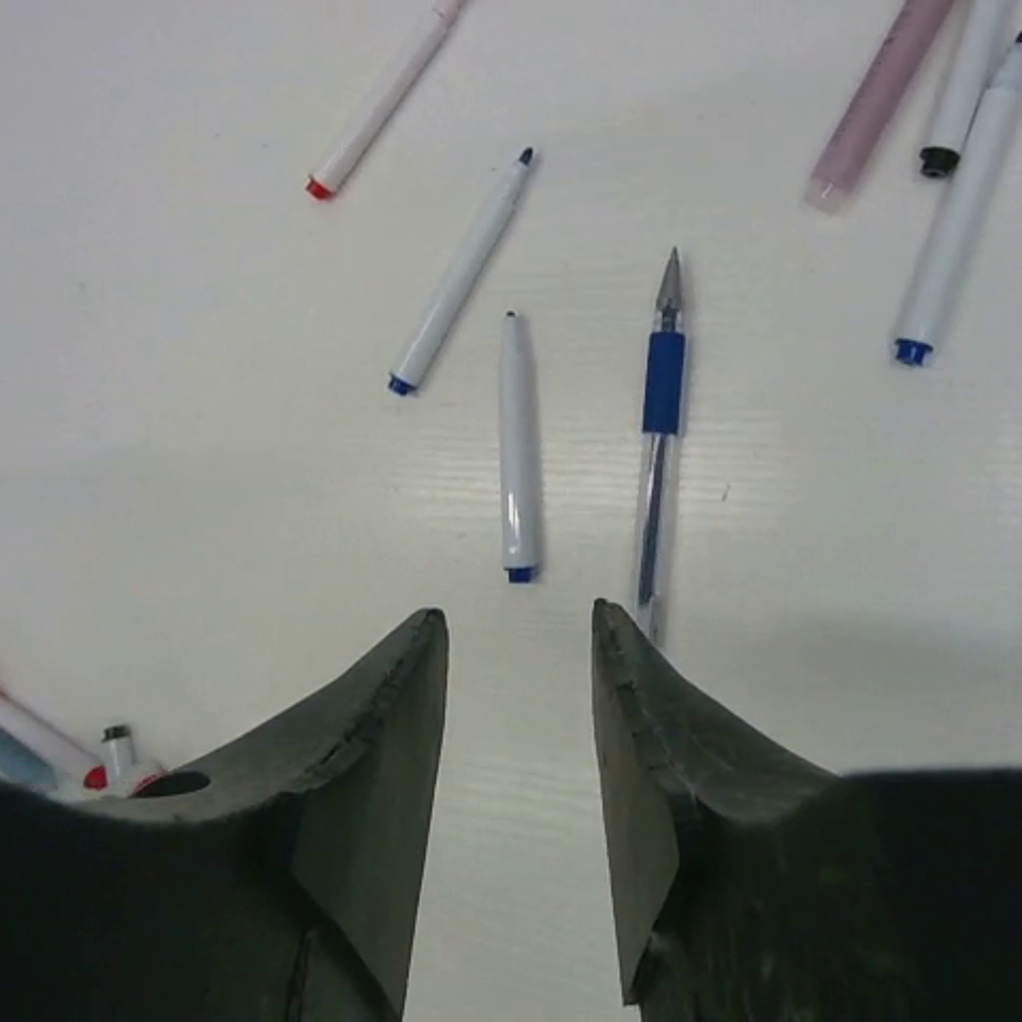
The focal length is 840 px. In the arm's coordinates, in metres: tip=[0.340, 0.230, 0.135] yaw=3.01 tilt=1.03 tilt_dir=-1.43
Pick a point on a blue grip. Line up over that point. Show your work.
Blue grip: pixel (667, 345)
Going straight down, the gripper lands at: (679, 613)
Offset right in the picture ≈ 0.001 m
Offset up in the picture ≈ 0.076 m
Picture right, in the arm's axes = (cos(yaw), sin(yaw)) = (cos(3.01), sin(3.01)) = (-0.991, 0.131)
Picture up, in the arm's axes = (-sin(yaw), cos(yaw)) = (-0.131, -0.991)
Move = offset right × picture right + offset up × picture up = 0.001 × (-0.991, 0.131) + 0.076 × (-0.131, -0.991) = (-0.011, -0.075) m
Target = tip + move = (0.340, 0.230) + (-0.011, -0.075) = (0.329, 0.155) m
Distance to move = √((-0.011)² + (-0.075)²) = 0.076 m
Lined up before moving (within 0.02 m)? 0.076 ≥ 0.02, so no
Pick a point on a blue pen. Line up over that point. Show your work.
Blue pen: pixel (663, 394)
Going straight down, the gripper lands at: (679, 613)
Offset right in the picture ≈ 0.000 m
Offset up in the picture ≈ 0.063 m
Picture right, in the arm's axes = (cos(yaw), sin(yaw)) = (cos(3.01), sin(3.01)) = (-0.991, 0.131)
Picture up, in the arm's axes = (-sin(yaw), cos(yaw)) = (-0.131, -0.991)
Move = offset right × picture right + offset up × picture up = 0.000 × (-0.991, 0.131) + 0.063 × (-0.131, -0.991) = (-0.008, -0.062) m
Target = tip + move = (0.340, 0.230) + (-0.008, -0.062) = (0.332, 0.168) m
Distance to move = √((-0.008)² + (-0.062)²) = 0.063 m
Lined up before moving (within 0.02 m)? 0.063 ≥ 0.02, so no
